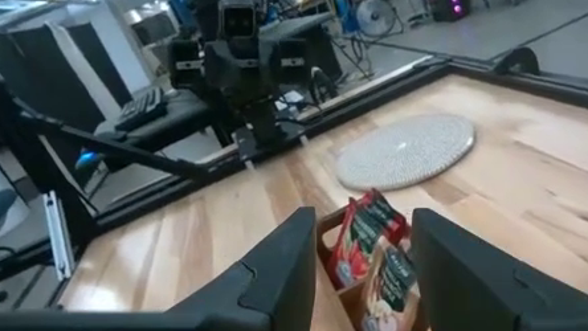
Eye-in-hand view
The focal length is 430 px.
Can you tell me whether the spot at x=480, y=129 or the spot at x=431, y=93 is closer to the camera?
Answer: the spot at x=480, y=129
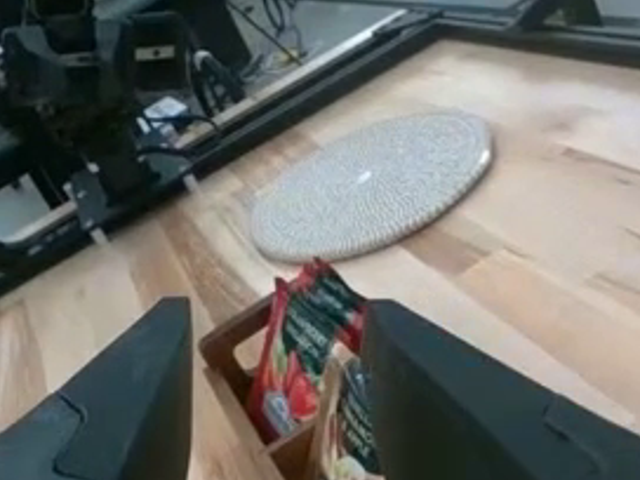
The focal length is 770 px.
Can you tell me whether the spot at x=450, y=187 or the spot at x=636, y=457 is closer to the camera?
Answer: the spot at x=636, y=457
